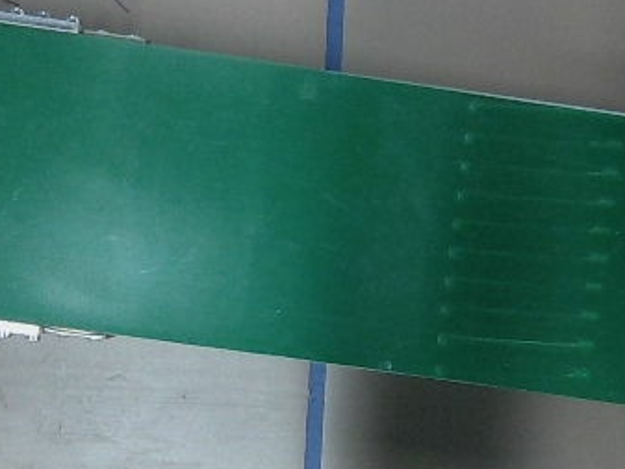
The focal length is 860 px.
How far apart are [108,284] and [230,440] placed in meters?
0.131

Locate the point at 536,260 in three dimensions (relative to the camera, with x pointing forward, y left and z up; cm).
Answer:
(43.8, -11.6, -1.3)

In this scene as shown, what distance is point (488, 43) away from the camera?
51.1cm

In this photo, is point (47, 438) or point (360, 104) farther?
point (47, 438)

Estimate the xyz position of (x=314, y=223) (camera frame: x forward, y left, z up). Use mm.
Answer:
(443, -1, 6)

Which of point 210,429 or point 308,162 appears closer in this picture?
point 308,162

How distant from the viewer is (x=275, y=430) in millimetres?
511

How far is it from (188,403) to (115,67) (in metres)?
0.199

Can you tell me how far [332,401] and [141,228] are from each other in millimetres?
158

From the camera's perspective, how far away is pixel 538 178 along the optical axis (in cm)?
44.0

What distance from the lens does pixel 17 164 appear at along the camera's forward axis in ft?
1.464

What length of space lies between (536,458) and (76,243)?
29.4 centimetres

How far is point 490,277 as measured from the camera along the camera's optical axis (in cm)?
43.9

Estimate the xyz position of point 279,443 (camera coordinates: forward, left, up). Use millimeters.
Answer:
(511, 20, -126)

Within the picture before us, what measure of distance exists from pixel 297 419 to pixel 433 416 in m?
0.081

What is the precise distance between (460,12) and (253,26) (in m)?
0.123

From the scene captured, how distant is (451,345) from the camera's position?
0.438 metres

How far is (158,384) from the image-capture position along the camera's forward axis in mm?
513

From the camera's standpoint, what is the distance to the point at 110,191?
0.445 m

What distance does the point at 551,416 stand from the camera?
19.98 inches

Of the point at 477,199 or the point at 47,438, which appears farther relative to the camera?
the point at 47,438
